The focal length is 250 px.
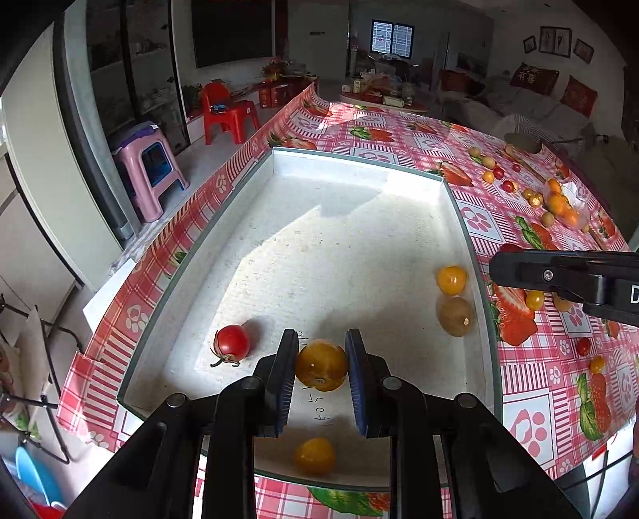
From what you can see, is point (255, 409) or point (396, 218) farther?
point (396, 218)

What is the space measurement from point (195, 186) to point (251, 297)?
4.716 ft

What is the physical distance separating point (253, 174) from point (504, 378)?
0.293m

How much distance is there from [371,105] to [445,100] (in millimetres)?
2044

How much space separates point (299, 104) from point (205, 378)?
514 mm

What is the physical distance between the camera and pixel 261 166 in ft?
0.811

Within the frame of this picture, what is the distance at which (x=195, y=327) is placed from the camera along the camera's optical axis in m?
0.154

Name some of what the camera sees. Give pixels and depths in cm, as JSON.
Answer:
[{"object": "amber fruit", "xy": [321, 364], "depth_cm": 10.3}, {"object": "orange fruit", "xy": [315, 455], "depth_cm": 9.4}, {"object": "red tomato", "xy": [232, 341], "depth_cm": 12.9}, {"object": "white tray", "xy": [160, 308], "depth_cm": 12.7}, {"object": "brown fruit", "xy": [455, 315], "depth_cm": 14.9}, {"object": "yellow fruit", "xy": [452, 279], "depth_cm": 17.2}]

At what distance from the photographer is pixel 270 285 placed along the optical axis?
0.586 feet

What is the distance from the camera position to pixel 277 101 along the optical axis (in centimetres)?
248.0

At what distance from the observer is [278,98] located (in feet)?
8.126

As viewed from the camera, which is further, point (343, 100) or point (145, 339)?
point (343, 100)

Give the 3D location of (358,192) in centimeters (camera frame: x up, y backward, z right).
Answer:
(9.1, -26.6, 4.1)

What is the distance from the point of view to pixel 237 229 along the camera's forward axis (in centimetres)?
21.7

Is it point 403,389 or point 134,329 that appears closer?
point 403,389

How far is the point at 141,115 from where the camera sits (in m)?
1.047

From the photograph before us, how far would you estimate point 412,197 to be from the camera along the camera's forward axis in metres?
0.268

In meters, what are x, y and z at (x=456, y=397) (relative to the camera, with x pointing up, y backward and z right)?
(-0.041, -0.065, 0.045)
